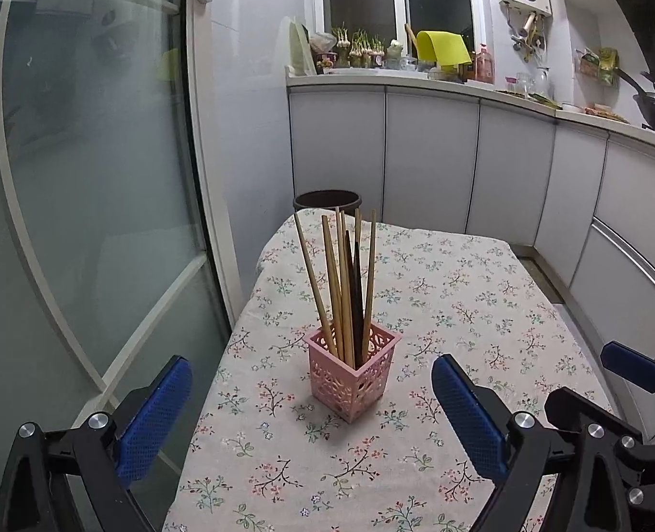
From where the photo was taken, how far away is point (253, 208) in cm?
89.3

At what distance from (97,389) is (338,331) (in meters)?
0.260

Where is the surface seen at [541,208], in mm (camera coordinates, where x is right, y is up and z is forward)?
(1029, 287, 1136)

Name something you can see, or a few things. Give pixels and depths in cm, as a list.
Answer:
- pink holder (352, 371): 27.0 cm
- chopsticks (344, 284): 33.7 cm

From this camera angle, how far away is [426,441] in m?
0.288

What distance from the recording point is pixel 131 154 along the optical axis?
24.5cm

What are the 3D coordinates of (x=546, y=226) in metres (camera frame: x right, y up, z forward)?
(1.037, 0.197, 1.117)

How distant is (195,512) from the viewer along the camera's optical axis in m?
0.200

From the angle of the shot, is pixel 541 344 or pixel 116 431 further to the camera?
pixel 541 344

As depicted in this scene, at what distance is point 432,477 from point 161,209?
44.0 centimetres

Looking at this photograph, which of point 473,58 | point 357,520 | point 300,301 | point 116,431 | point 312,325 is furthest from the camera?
point 473,58

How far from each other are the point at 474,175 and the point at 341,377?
3.860ft

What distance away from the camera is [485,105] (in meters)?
0.977

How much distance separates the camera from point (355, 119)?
1.111m

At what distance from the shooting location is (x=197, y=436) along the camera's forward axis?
0.285 m

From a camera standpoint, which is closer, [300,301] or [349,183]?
[300,301]

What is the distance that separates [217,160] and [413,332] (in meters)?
0.407

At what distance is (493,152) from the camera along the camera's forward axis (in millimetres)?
1071
